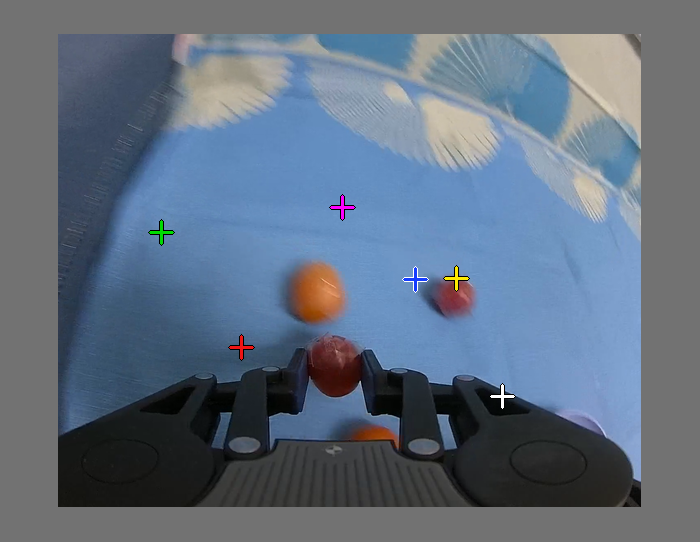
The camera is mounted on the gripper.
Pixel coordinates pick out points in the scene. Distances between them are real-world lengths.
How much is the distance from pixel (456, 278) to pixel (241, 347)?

Going straight from pixel (456, 278) to pixel (241, 347) covers 0.170 metres.

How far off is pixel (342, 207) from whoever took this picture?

Pixel (342, 207) sits 0.266 metres from the camera.

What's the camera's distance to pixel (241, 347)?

Looking through the camera, pixel (241, 347) is about 0.190 metres away.

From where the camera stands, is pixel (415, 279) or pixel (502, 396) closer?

Of pixel (502, 396) and pixel (415, 279), the one nearer the lens is pixel (502, 396).

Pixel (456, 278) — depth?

In camera coordinates, pixel (456, 278) has a depth of 0.235 metres.

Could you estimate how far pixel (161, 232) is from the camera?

The range from the camera to pixel (161, 232) is 0.208 metres.

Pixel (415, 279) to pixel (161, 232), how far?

Pixel (161, 232) lies at a distance from pixel (415, 279) of about 0.211 metres.

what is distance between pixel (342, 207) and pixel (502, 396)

The 3D distance between pixel (342, 207) and pixel (502, 396) comes to 0.215 metres.

